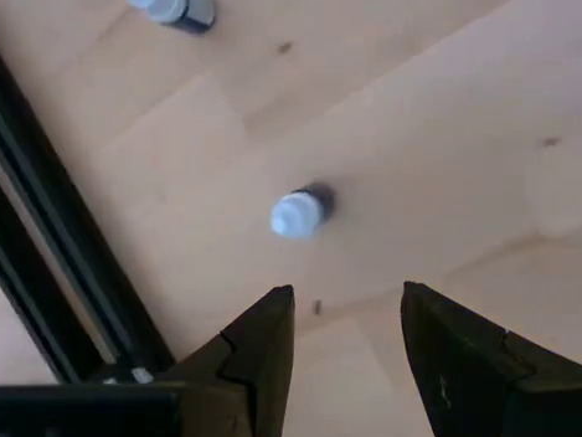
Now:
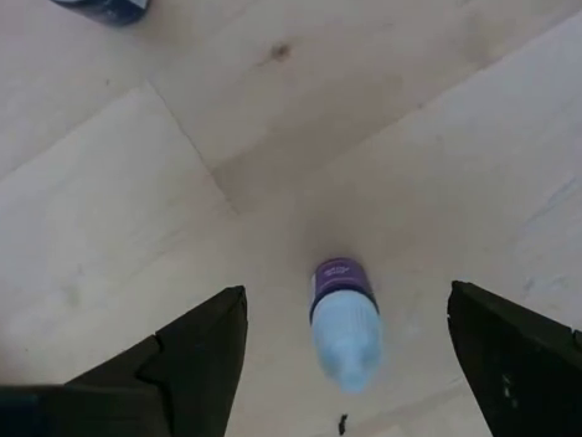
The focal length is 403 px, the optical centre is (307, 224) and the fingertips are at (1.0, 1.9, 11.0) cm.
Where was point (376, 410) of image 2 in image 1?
[341, 300]
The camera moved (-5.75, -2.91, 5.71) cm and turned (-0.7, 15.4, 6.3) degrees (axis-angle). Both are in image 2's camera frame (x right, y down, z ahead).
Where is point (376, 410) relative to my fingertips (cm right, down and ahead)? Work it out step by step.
In image 1: (341, 300)
Lens distortion: small
Corrected for the turn = (341, 300) rotated by (0.7, -15.4, -6.3) degrees = (240, 297)
Parallax in x = 240 - 376 = -136 px
Pixels from centre = 240 - 307 = -67 px
Depth = (focal length × move right - pixels from centre × move ahead) / parallax = (403 × (-5.75) - (-67) × 5.71) / (-136) = (-2317.25 - (-382.57)) / (-136) = -1934.68 / (-136) = 14.2 cm
Right of the camera = (x - centre x) × depth / focal length = (376 - 307) × 14.2 / 403 = 2.4 cm
Down from the camera = (y - centre y) × depth / focal length = (410 - 224) × 14.2 / 403 = 6.6 cm
From the fingertips = (right, down, depth) - fingertips = (2.4, 6.6, 14.2) - (1.0, 1.9, 11.0) = (1.4, 4.7, 3.2) cm
Is that point where the fingertips would close? no
